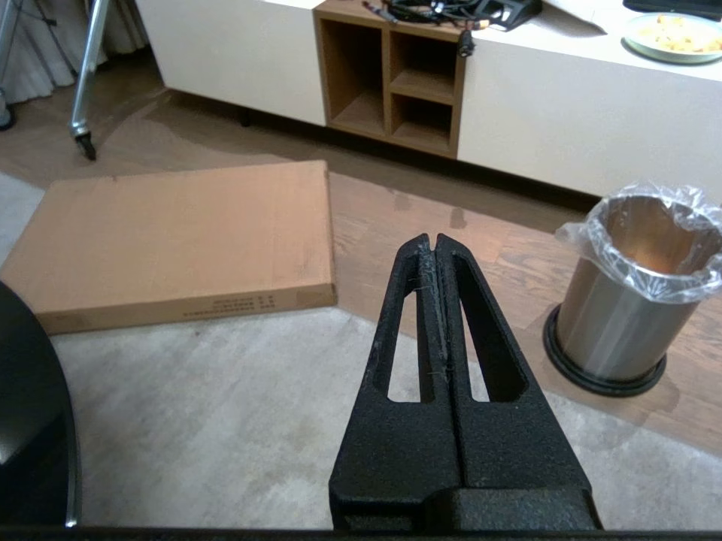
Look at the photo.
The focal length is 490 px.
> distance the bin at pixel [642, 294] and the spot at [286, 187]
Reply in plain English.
Around 868 mm.
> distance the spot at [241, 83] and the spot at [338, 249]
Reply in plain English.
Around 618 mm.
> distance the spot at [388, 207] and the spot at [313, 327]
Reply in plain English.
Around 432 mm.
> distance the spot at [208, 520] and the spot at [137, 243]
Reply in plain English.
Around 643 mm.
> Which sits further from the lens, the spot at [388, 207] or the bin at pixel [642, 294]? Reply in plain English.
I'd go with the spot at [388, 207].
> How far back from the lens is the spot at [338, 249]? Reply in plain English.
It's roughly 1209 mm from the lens.
